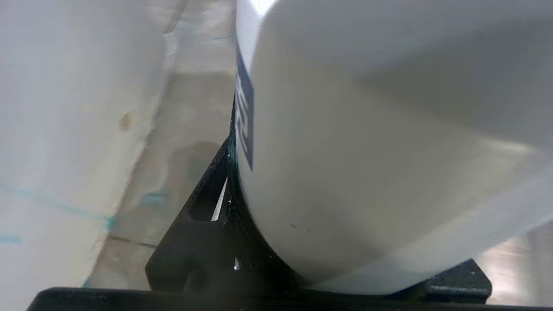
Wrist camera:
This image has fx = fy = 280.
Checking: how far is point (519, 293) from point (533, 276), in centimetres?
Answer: 1.7 cm
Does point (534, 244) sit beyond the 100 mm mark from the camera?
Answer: Yes.
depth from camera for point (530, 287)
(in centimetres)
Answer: About 20.0 cm.
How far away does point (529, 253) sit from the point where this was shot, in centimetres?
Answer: Depth: 20.9 cm.
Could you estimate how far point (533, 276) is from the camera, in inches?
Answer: The camera is 7.9 in from point (533, 276).
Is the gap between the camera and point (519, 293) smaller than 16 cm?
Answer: No.
